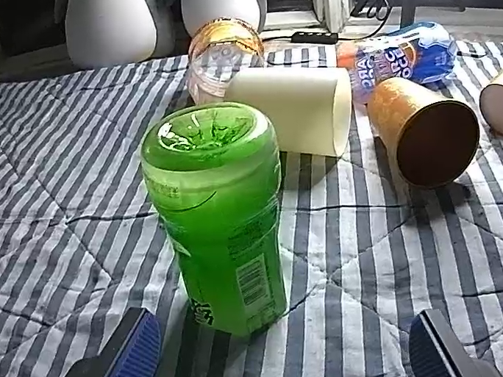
Is the x-value of the blue bottle at x=398, y=63 larger than that of the green cup at x=223, y=219 in the image?
yes
If you were moving the blue bottle at x=398, y=63 instead, would you move it left or right, as the camera sees it, to put it dead centre?
left
Considering only the green cup at x=223, y=219 and the blue bottle at x=398, y=63, is the green cup at x=223, y=219 in the background or the foreground?
the foreground
If a robot misplaced the green cup at x=223, y=219 onto the cream cup at x=299, y=111's location, which direction in the image fixes it, right or left?
left
Starting a slow downward pan at the top of the picture, which would a viewer see before the other: the green cup at x=223, y=219 or the blue bottle at x=398, y=63?
the blue bottle
A curtain is lowered over the photo from its top edge. Which of the blue bottle at x=398, y=63 or the green cup at x=223, y=219 gets covered first?
the blue bottle
